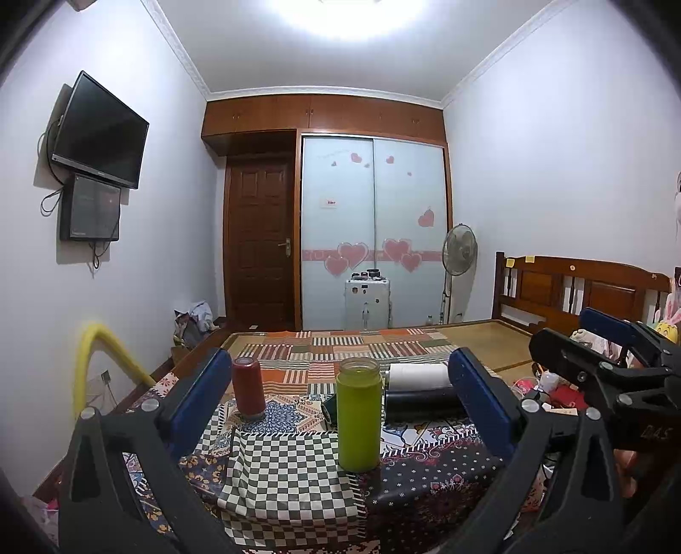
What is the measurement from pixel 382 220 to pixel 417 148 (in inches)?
33.62

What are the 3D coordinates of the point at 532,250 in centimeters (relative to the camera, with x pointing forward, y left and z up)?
(136.2, -124.1, 15.2)

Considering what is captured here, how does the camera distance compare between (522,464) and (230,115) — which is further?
(230,115)

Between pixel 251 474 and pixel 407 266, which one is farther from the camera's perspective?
pixel 407 266

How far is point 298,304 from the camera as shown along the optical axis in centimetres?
236.3

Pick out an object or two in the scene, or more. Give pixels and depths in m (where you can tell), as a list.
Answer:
- yellow tube (81, 362)
- patchwork cloth (280, 473): 0.296 m
- green cup (359, 413): 0.296 m
- red cup (248, 391): 0.427 m

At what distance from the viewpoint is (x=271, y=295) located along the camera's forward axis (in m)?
2.91

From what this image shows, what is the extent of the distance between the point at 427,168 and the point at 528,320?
1.73m

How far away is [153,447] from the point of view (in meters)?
0.04

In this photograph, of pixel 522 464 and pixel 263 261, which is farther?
pixel 263 261

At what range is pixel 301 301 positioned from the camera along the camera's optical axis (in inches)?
93.77

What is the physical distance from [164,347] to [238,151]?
86.91 inches

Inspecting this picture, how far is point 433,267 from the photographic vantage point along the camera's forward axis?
8.097 feet

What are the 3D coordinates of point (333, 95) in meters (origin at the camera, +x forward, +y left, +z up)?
(2.180, 0.075, 1.783)

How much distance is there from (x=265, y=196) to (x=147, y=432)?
3.02m

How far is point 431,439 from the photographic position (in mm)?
371

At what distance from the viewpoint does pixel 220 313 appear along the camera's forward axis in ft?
9.33

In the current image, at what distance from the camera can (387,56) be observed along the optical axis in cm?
159.8
